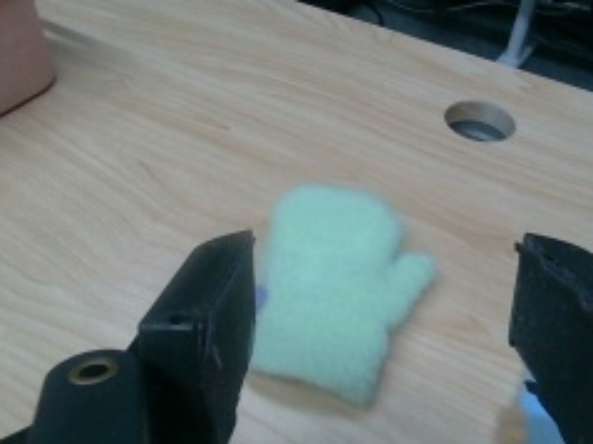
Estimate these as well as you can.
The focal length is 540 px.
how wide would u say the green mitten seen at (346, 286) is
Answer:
It measures about 2.8 inches.
